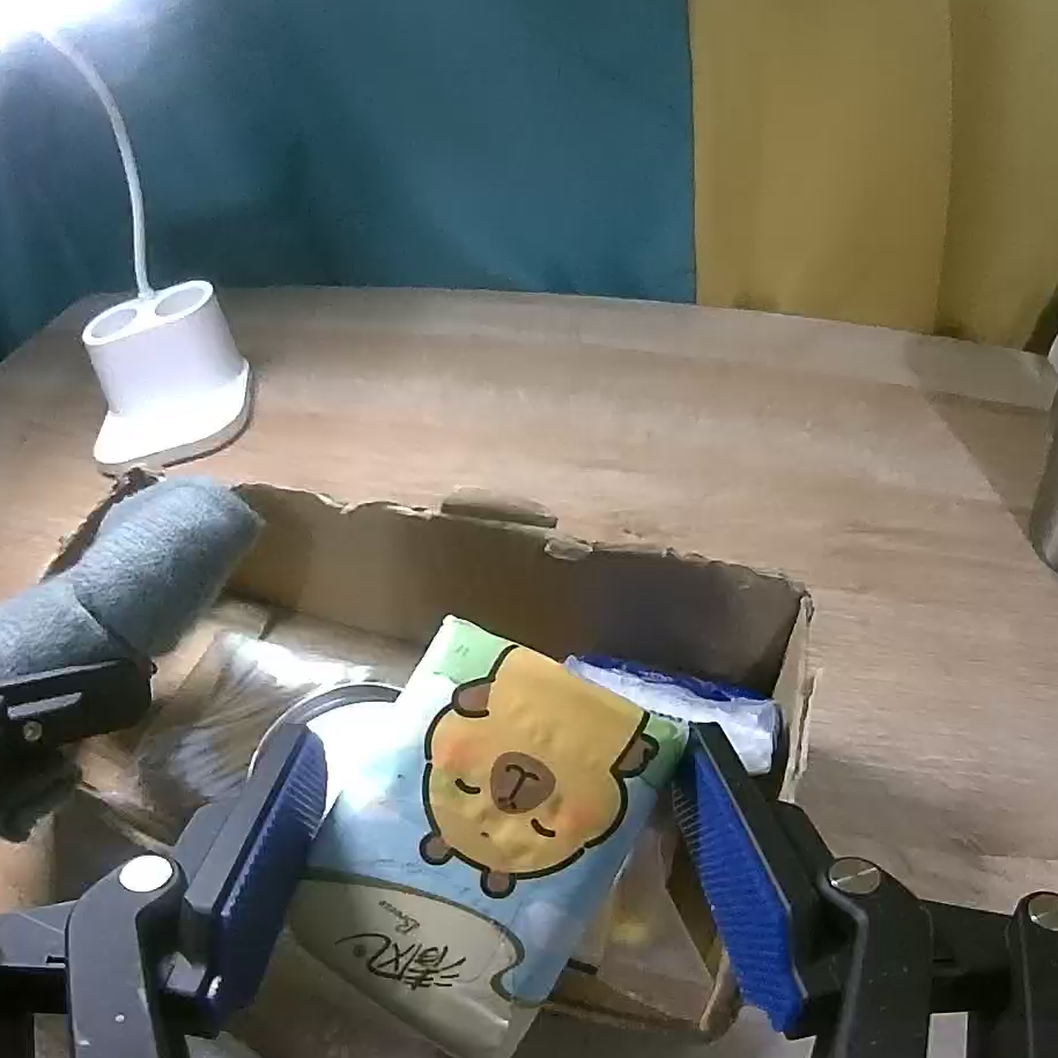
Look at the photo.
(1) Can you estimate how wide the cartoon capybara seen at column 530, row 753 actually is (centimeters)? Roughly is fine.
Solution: 3 centimeters
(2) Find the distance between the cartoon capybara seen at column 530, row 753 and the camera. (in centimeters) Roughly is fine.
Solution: 11 centimeters
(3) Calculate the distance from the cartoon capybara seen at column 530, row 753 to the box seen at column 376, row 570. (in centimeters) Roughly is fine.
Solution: 15 centimeters
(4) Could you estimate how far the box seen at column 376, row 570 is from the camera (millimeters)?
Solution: 242 millimeters
